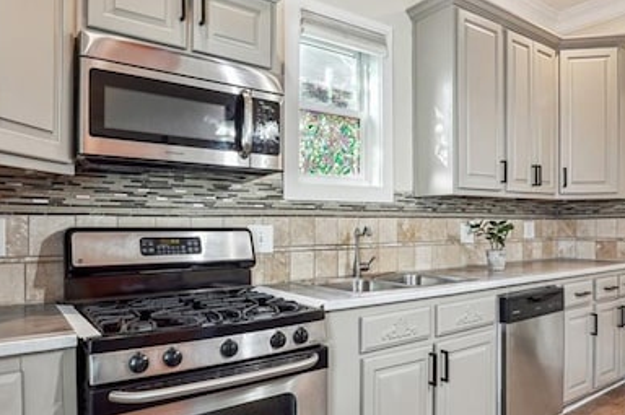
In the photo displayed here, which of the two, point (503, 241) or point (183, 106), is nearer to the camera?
point (183, 106)

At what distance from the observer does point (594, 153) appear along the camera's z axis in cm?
343

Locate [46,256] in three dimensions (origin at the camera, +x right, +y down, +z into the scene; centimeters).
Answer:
(-100, 19, 180)

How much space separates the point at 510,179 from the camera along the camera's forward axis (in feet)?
10.2

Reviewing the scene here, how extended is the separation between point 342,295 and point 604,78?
281 centimetres

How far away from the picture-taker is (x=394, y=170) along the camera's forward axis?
2.88 metres

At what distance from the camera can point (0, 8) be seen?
1.38 m

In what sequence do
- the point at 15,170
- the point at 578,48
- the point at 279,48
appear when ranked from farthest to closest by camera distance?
the point at 578,48 → the point at 279,48 → the point at 15,170

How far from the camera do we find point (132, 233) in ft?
6.24

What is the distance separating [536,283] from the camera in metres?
2.64

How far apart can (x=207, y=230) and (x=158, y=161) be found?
426 mm

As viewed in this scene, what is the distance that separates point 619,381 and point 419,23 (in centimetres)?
285

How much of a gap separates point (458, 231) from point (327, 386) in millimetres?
1866

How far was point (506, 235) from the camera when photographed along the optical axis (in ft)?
11.0

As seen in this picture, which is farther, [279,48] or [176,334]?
[279,48]

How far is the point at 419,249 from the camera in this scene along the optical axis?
299 centimetres

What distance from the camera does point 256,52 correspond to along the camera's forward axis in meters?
2.04

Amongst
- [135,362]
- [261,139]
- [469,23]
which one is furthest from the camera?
[469,23]

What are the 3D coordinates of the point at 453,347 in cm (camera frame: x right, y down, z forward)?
(66, 66, 217)

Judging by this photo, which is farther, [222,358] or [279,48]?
[279,48]

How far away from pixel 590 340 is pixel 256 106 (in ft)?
8.45

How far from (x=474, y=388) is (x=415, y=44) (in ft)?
6.75

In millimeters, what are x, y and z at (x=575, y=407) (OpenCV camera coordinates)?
(1724, 1316, 2971)
